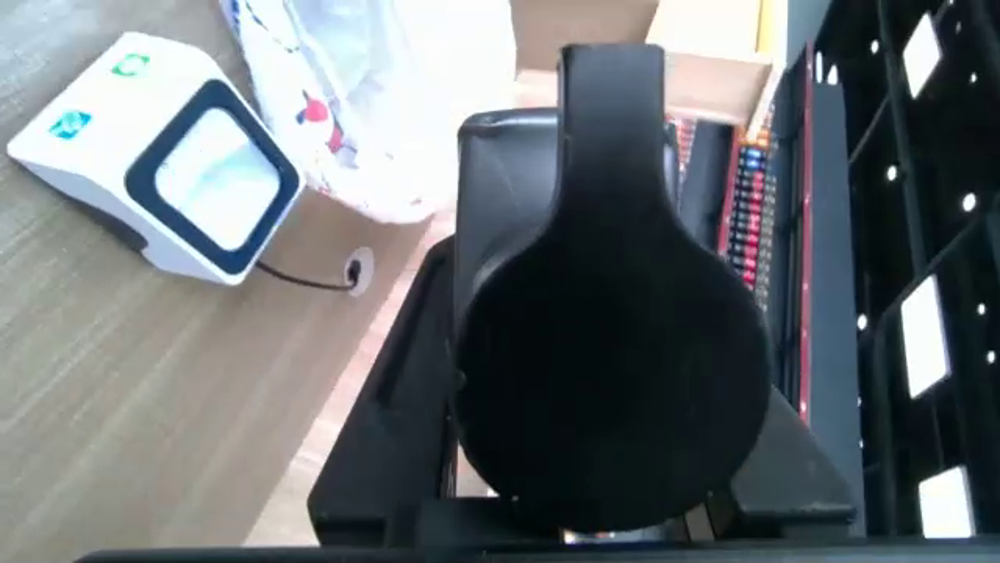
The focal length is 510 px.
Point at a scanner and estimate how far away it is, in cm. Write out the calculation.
Pixel: (172, 172)
Opposite edges: (119, 220), (226, 77)
Apparent size = sqrt((226 - 119)^2 + (220 - 77)^2) = 179 px
True size: about 9.3 cm
Depth = focal length * true size / apparent size = 510 * 9.3 / 179 = 26.5 cm
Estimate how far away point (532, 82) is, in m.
0.92
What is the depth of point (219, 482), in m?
0.43
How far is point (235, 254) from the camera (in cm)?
30.3
